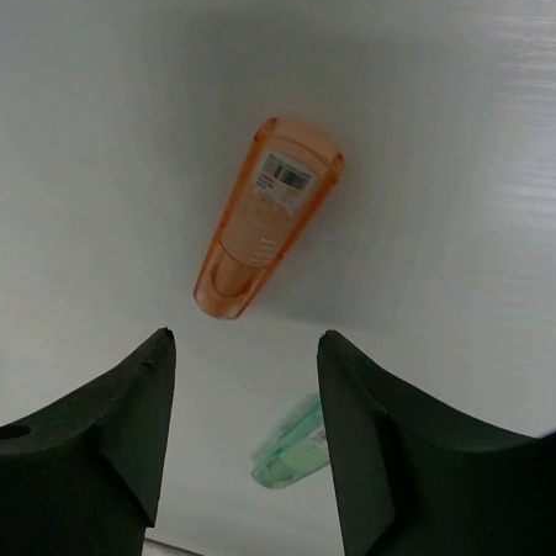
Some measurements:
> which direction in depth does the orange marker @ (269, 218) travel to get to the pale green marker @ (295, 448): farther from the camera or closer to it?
farther
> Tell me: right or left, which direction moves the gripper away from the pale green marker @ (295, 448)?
left
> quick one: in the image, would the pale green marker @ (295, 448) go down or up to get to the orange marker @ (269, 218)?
up
